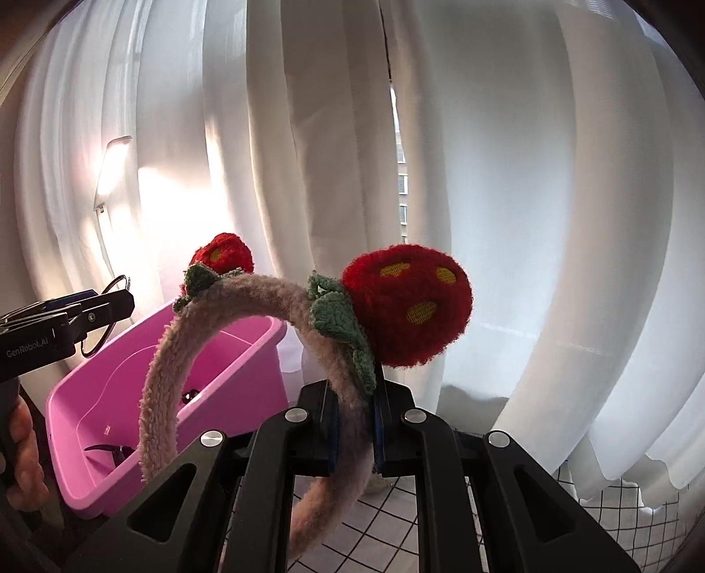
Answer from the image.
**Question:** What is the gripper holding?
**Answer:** It is holding a fuzzy headband decorated with red strawberries.

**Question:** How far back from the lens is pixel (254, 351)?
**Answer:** Approximately 27.0 cm.

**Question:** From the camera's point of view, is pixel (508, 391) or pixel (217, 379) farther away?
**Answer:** I think pixel (508, 391).

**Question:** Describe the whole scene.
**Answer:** A black gripper holds up a fuzzy headband with two red strawberry decorations in front of pale curtains. A pink plastic bin with a few dark items inside is on the left, where a hand is also holding another black device. The surface below is white with a dark grid pattern.

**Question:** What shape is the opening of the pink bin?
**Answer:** The opening of the pink bin is roughly rectangular with rounded corners.

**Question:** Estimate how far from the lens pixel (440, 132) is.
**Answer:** Somewhere near 15.2 cm.

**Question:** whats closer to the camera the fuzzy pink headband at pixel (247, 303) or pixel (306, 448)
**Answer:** Pretty sure it's pixel (306, 448).

